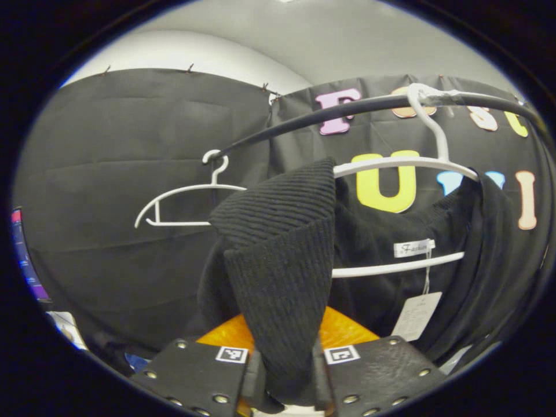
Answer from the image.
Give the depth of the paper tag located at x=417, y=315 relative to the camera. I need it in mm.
134
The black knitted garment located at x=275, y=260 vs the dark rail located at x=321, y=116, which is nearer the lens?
black knitted garment
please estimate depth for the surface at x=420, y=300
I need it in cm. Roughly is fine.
13
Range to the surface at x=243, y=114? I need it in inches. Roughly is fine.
44
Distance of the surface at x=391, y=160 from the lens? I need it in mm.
128
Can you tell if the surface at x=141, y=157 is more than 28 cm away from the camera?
yes
